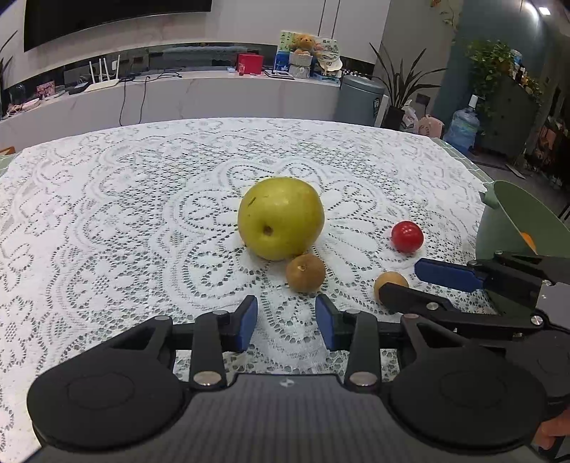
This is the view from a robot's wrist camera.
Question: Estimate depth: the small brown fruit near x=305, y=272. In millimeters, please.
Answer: That's 172mm.

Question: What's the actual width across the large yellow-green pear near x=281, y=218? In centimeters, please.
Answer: 6.1cm

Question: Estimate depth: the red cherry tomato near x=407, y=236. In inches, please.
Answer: 8.7in.

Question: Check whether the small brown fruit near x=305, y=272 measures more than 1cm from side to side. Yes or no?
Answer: Yes.

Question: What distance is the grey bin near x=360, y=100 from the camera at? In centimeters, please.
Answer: 127.0cm, roughly.

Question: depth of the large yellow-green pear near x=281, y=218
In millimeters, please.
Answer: Looks like 168mm.

